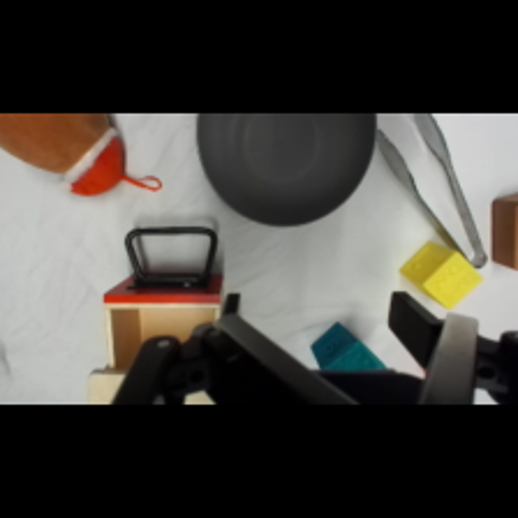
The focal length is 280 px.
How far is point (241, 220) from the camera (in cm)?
35.7
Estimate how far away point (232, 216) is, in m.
0.354
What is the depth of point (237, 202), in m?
0.306
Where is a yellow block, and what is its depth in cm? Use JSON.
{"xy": [440, 271], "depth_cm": 34.6}
